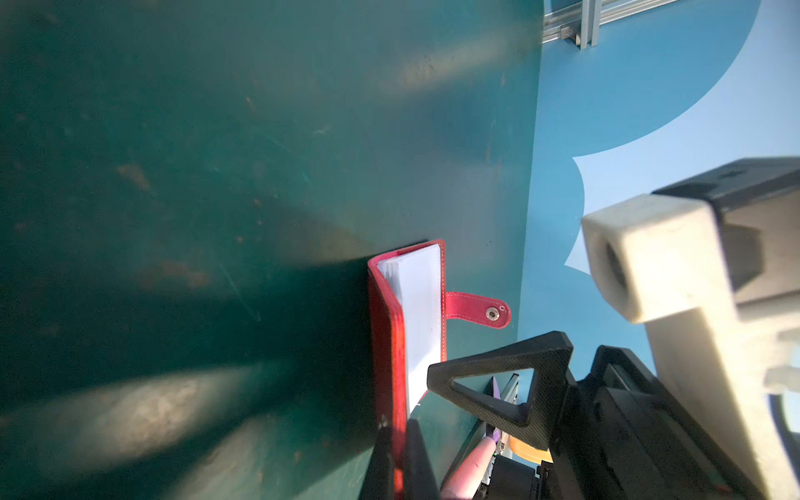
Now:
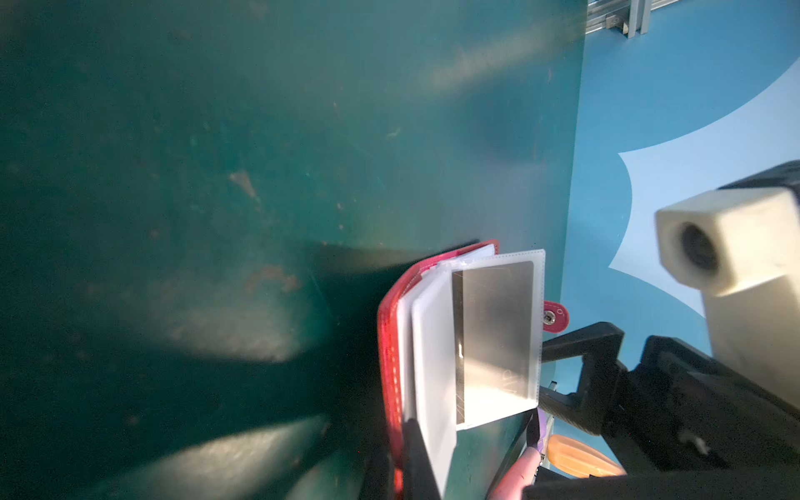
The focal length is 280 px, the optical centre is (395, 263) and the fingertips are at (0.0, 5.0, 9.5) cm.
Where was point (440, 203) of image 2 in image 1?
[379, 201]
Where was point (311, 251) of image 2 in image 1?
[223, 247]
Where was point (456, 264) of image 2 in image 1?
[394, 264]
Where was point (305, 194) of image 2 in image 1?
[213, 189]
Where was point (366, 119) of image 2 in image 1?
[289, 115]
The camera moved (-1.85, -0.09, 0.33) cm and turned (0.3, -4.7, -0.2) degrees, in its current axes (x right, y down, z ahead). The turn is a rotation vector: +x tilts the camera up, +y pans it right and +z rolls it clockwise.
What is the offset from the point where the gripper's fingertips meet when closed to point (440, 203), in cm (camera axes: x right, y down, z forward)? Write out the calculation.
Same point in image 1: (379, 201)
Lens distortion: small
Without the rotation = (379, 201) rotated by (-0.3, 4.7, 0.2) degrees = (402, 203)
Disparity in x = 402 − 440 = -38 px
Pixels from centre = 402 − 395 = 7 px
Depth = (focal length × move right − pixels from centre × move ahead) / disparity = (280 × (-1.85) − 7 × 0.33) / (-38) = (-518 − 2.31) / (-38) = -520.31 / (-38) = 13.7 cm
Right of the camera ≈ 2.2 cm
Down from the camera ≈ -2.7 cm
From the fingertips = (right, down, depth) − fingertips = (2.2, -2.7, 13.7) − (0.0, 5.0, 9.5) = (2.2, -7.7, 4.2) cm
If I closed now, would that point be between the fingertips? no
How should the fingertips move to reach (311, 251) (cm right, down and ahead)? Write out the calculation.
Same point in image 1: (223, 247)
Lens distortion: small
Without the rotation = (223, 247) rotated by (-0.3, 4.7, 0.2) degrees = (253, 249)
Disparity in x = 253 − 311 = -58 px
Pixels from centre = 253 − 395 = -142 px
Depth = (focal length × move right − pixels from centre × move ahead) / disparity = (280 × (-1.85) − (-142) × 0.33) / (-58) = (-518 − (-46.86)) / (-58) = -471.14 / (-58) = 8.1 cm
Right of the camera = (x − centre x) × depth / focal length = (311 − 395) × 8.1 / 280 = -2.4 cm
Down from the camera = (y − centre y) × depth / focal length = (251 − 263) × 8.1 / 280 = -0.3 cm
From the fingertips = (right, down, depth) − fingertips = (-2.4, -0.3, 8.1) − (0.0, 5.0, 9.5) = (-2.4, -5.3, -1.4) cm
If I closed now, would that point be between the fingertips? no
